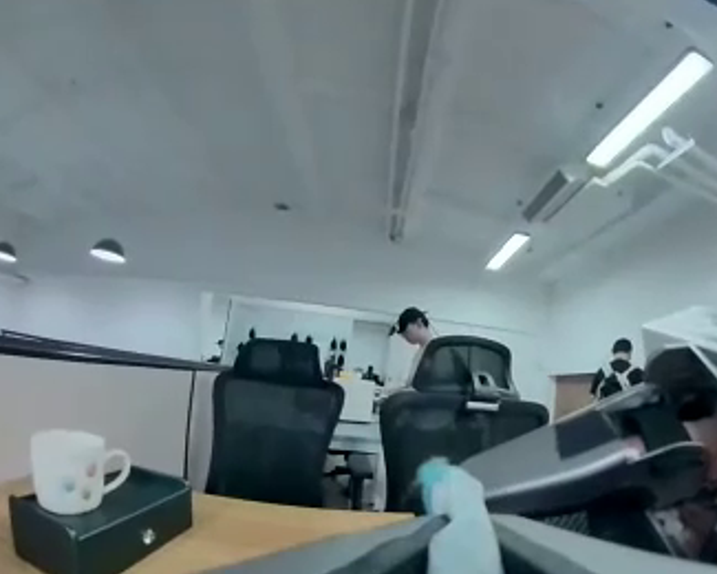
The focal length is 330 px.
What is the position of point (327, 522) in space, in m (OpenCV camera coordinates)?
(-0.080, 0.428, 0.537)

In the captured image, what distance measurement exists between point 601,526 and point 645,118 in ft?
8.205

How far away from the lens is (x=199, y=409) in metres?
1.240

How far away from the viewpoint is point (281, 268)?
5.351 meters

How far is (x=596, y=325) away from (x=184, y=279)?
611.0 cm

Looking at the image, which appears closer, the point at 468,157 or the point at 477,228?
the point at 468,157

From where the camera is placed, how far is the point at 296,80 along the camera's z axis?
3.096 m

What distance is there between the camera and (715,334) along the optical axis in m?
0.097

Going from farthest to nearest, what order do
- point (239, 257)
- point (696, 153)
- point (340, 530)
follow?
point (239, 257)
point (696, 153)
point (340, 530)

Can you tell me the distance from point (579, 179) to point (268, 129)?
3.160 meters

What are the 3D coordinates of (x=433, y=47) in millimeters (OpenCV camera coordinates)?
(436, -1757, 2205)

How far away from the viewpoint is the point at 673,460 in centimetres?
7.3

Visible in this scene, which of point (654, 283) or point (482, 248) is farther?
point (482, 248)

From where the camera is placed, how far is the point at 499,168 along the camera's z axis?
337.7cm

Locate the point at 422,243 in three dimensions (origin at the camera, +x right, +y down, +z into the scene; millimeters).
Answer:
(1000, -708, 5343)

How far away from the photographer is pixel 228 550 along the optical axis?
40.3 cm

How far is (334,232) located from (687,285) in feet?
15.691

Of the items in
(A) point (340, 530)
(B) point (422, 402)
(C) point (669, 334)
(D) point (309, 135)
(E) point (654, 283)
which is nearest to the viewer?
(C) point (669, 334)

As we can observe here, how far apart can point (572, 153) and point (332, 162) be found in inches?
107.48

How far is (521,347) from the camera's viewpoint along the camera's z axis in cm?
481.2

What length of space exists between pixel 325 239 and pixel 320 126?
6.671 feet

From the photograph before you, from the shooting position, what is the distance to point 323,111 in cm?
341.4
